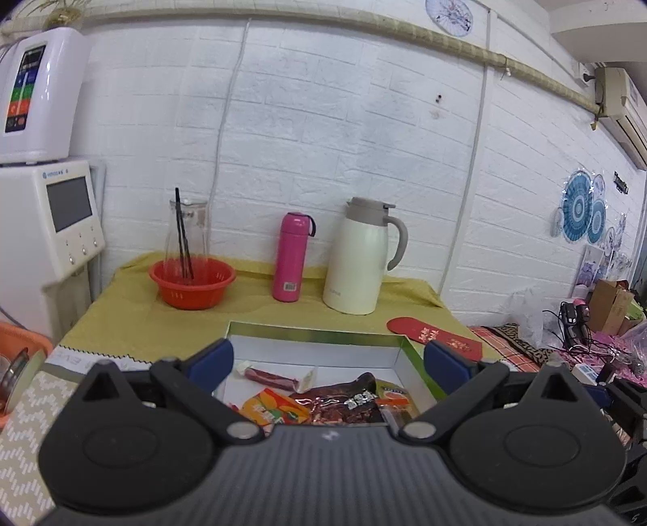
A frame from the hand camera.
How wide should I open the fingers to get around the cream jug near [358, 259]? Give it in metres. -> I'd say 0.15 m.
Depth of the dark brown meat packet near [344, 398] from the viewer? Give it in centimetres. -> Somewhere near 37 cm.
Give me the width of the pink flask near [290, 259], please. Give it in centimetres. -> 6 cm wide.
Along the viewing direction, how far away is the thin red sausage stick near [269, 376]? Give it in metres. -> Its depth is about 0.40 m.
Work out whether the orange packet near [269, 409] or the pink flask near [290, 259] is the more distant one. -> The farther one is the pink flask.
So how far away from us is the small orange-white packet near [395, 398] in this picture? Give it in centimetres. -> 40 cm, roughly.
